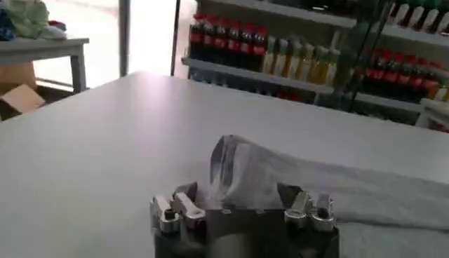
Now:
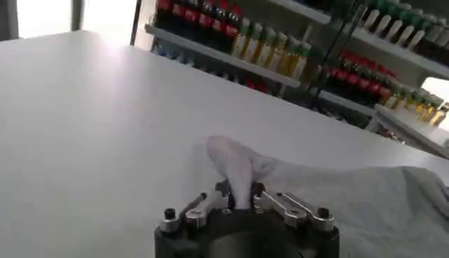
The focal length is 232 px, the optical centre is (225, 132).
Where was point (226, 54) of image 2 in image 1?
[256, 72]
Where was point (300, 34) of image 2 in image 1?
[327, 41]
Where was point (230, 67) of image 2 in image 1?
[262, 83]
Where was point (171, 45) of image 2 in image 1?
[206, 72]
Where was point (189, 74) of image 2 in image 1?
[226, 93]
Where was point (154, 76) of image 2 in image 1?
[199, 99]
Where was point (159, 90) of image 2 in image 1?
[205, 109]
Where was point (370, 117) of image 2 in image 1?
[418, 113]
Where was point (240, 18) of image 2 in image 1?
[265, 37]
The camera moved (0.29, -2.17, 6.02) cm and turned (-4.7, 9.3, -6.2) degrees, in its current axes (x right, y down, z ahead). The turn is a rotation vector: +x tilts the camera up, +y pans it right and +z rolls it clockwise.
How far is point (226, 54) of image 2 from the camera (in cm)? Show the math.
In image 1: (256, 72)
Lens distortion: small
Without the rotation = (256, 72) rotated by (4.7, -9.3, 6.2) degrees = (226, 54)
Shift in x = 226 - 226 = 0 px, too small to triangulate
Depth ≈ 124.4 cm
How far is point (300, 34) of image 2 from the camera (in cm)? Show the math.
In image 1: (327, 41)
Lens distortion: small
Without the rotation = (327, 41) rotated by (4.7, -9.3, 6.2) degrees = (297, 34)
Shift in x = 297 - 300 = -3 px, too small to triangulate
Depth ≈ 155.7 cm
